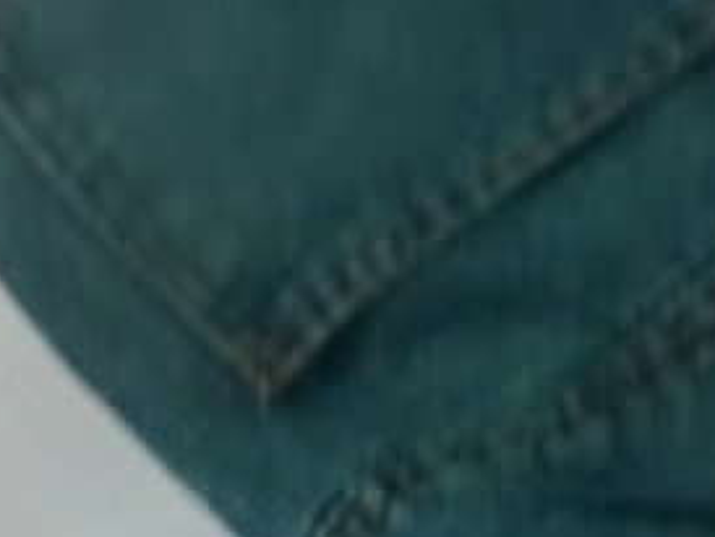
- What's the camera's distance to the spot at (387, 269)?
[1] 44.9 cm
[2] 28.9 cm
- 2
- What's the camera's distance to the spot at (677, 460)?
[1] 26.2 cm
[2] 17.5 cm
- 1
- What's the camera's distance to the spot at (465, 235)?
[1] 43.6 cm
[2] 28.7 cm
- 2
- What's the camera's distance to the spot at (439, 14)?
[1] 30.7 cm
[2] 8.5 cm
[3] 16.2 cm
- 1
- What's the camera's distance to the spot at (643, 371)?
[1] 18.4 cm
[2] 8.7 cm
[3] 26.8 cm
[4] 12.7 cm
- 3
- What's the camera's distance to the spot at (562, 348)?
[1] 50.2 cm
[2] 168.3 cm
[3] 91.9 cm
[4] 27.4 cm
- 4
